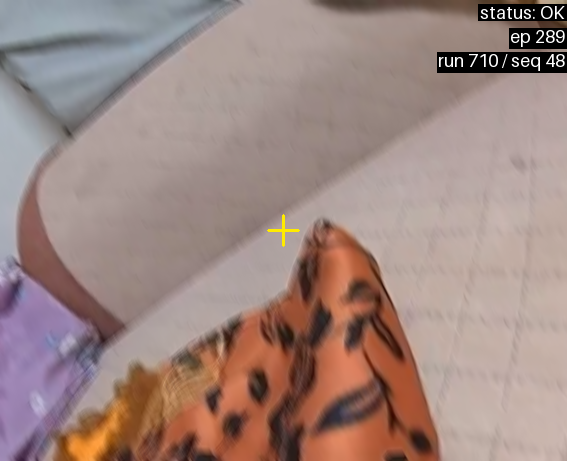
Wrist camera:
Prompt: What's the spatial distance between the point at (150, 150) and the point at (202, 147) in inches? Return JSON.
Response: {"result_in": 2.3}

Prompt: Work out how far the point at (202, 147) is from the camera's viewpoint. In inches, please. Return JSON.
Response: {"result_in": 18.1}

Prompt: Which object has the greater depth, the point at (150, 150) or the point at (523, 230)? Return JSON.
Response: {"result": "point at (150, 150)"}

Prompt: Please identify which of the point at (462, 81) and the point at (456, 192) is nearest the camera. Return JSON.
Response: {"result": "point at (456, 192)"}

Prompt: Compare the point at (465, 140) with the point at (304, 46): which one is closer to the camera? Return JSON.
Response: {"result": "point at (465, 140)"}

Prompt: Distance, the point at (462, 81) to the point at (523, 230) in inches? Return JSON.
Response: {"result_in": 10.3}

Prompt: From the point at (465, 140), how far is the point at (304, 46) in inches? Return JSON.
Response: {"result_in": 7.5}

